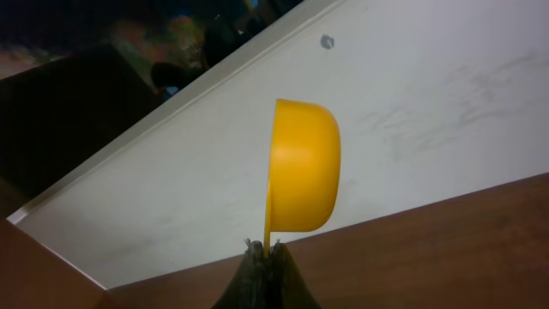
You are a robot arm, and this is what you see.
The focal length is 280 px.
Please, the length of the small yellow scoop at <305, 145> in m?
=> 0.051
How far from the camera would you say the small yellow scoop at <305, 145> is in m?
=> 0.101
